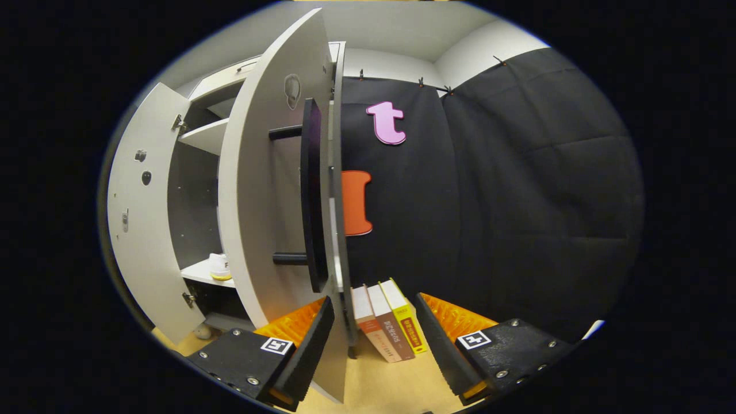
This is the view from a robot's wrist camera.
Input: How far away from the viewer does the point at (226, 299) sit?
Output: roughly 47.5 cm
Input: Depth to the point at (410, 315), please.
Output: roughly 37.3 cm
Input: How far off is the point at (471, 271) from whoever took this picture?
Output: roughly 84.0 cm
Input: What's the straight distance from the point at (422, 175) over to the point at (226, 299)?
Output: roughly 105.7 cm
Input: Is the point at (233, 303) out past 100 cm from the camera? Yes or no?
Output: no
Input: Give me the range from the camera to the point at (422, 175).
Output: roughly 81.5 cm
